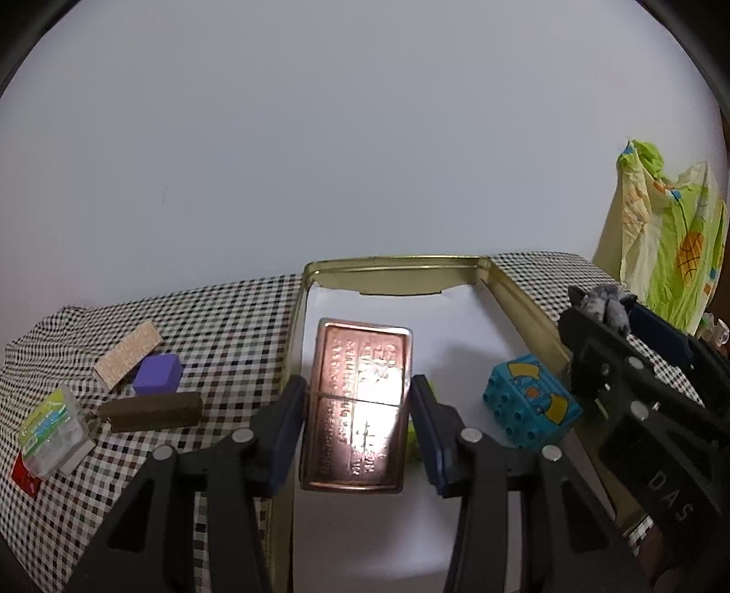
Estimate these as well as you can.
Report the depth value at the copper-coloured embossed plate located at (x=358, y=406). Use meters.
About 0.104 m.
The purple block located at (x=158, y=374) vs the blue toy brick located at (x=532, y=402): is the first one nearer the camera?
no
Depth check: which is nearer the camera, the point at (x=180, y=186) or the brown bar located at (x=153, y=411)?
The brown bar located at (x=153, y=411) sits closer.
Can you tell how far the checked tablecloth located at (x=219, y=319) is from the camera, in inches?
It's roughly 10.8 in from the lens.
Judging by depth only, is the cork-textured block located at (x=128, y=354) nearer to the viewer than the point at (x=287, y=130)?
yes
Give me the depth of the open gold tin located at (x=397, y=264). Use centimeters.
The camera is 28.5 cm from the open gold tin located at (x=397, y=264).
